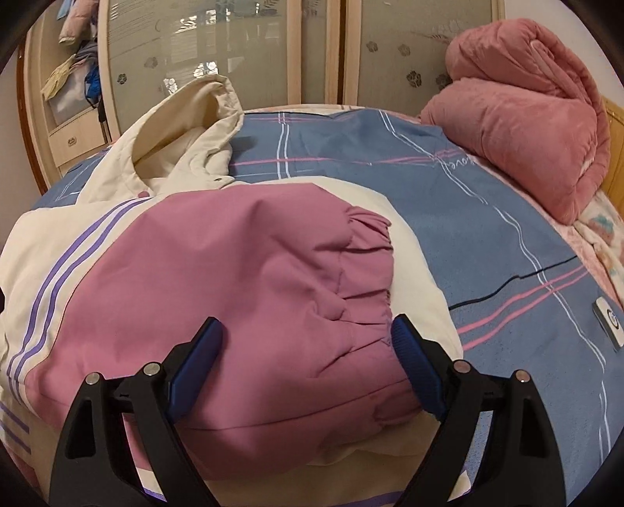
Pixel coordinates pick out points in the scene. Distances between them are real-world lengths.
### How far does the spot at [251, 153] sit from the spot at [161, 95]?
669 mm

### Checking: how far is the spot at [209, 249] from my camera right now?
109 mm

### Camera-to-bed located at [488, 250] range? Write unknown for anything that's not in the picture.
220 mm

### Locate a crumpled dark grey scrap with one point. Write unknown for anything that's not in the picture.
unknown

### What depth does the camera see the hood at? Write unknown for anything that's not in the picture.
339 mm

